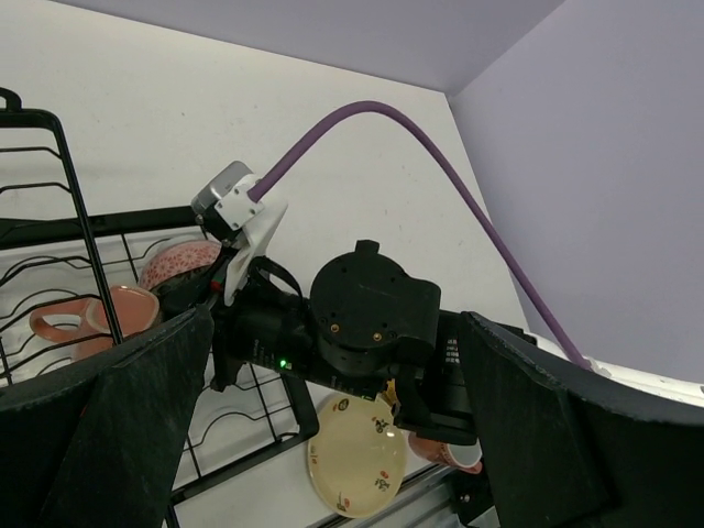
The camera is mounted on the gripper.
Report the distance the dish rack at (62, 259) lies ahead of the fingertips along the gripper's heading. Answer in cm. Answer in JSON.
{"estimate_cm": 20.2}
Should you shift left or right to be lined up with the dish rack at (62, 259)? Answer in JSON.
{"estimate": "left"}
